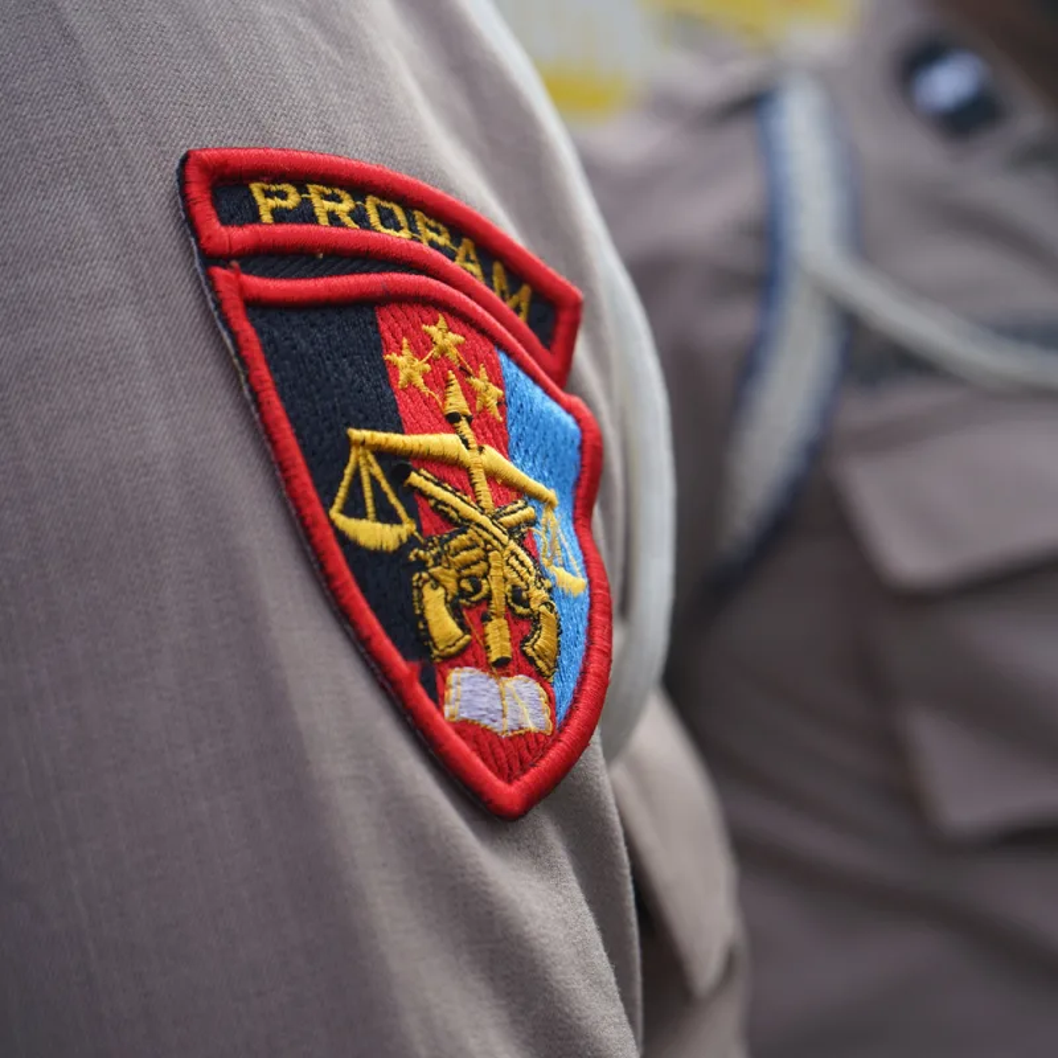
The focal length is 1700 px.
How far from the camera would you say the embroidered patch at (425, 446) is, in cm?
23.8 centimeters
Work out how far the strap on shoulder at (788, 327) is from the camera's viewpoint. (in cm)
47.2 centimeters
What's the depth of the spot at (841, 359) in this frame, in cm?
47.4 centimeters
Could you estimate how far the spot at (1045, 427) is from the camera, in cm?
47.4 centimeters
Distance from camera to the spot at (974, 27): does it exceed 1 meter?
no
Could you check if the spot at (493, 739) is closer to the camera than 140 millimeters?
no
